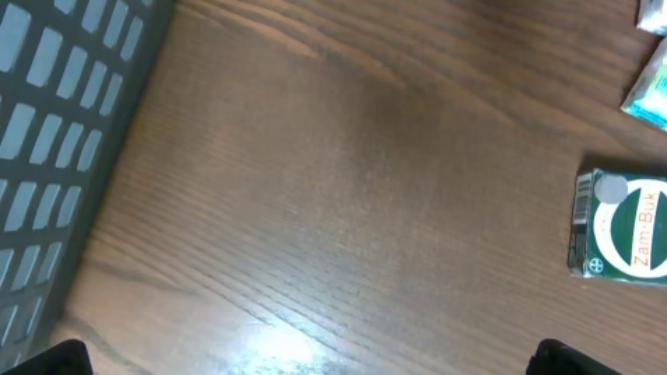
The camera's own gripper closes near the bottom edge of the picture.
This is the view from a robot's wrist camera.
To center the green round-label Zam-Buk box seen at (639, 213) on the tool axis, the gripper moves 19.1 centimeters right and 4.4 centimeters down.
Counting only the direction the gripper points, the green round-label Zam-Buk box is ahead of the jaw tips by 15.9 centimeters.
